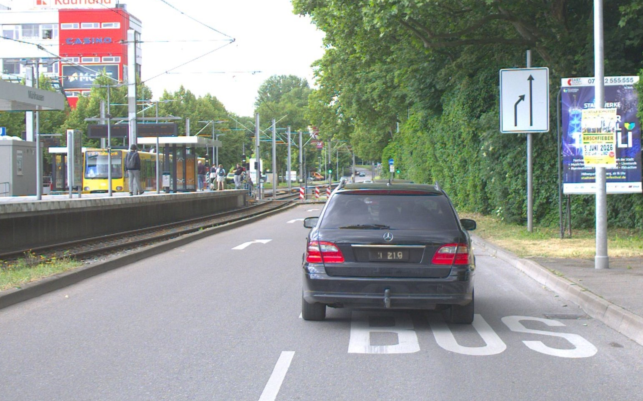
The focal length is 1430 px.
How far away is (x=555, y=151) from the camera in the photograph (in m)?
38.3

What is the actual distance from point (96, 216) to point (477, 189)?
15.5m

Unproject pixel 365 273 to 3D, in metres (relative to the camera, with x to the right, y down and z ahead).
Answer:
(0.42, 0.69, 13.60)

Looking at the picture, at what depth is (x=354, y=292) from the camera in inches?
531

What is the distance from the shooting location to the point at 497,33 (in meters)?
44.0

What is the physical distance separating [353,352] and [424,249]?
149 centimetres

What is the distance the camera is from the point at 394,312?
1357 cm

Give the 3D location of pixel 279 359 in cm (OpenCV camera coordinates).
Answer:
(-36, 134, 1214)

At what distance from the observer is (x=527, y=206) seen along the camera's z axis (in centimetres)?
3963

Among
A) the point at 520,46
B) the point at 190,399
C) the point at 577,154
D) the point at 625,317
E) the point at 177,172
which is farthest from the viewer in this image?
the point at 177,172

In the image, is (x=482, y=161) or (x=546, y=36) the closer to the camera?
(x=546, y=36)

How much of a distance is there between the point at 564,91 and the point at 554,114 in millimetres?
2314

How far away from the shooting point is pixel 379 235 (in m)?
13.7

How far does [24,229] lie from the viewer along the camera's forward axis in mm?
33787

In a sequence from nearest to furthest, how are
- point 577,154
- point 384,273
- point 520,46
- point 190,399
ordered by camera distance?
point 190,399
point 384,273
point 577,154
point 520,46

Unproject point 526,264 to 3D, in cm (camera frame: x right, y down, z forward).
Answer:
(353, 110, 2463)

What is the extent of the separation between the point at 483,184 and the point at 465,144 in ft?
13.9

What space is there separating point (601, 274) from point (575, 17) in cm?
1912

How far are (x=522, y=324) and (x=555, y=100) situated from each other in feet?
69.2

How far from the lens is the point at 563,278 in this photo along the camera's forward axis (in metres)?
20.0

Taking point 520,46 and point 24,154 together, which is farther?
point 24,154

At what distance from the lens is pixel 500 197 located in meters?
48.3
